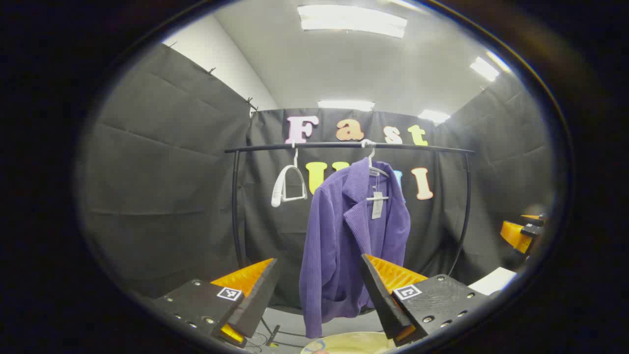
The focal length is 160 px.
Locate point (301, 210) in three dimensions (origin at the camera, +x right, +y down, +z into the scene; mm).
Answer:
(-87, 247, 1065)

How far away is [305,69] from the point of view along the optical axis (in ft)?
5.887

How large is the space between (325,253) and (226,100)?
1322mm

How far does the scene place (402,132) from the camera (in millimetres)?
1262

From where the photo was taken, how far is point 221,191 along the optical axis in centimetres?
91.3

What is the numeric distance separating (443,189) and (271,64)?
267.9cm

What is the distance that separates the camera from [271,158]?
120.3 cm

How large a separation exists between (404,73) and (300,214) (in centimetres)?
262.6

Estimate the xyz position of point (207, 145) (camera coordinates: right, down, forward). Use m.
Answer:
(-0.684, -0.239, 0.813)

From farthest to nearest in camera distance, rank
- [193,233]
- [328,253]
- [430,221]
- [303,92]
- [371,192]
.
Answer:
[303,92]
[430,221]
[193,233]
[371,192]
[328,253]

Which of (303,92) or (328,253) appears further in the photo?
(303,92)

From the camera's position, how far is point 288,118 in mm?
1305

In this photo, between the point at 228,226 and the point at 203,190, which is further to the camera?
the point at 228,226

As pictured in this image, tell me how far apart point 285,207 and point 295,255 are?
0.399 meters

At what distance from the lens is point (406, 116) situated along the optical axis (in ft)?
4.306

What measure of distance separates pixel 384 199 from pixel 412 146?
0.222 metres

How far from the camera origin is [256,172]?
1139 mm

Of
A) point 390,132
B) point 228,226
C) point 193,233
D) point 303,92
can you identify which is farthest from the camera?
point 303,92

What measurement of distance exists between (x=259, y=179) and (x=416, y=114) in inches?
143.35

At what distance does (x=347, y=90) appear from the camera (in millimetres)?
2362

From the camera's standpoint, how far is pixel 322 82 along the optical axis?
2146 millimetres

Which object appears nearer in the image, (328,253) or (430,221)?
(328,253)

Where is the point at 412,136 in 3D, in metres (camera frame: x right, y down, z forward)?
(0.929, -0.452, 1.242)
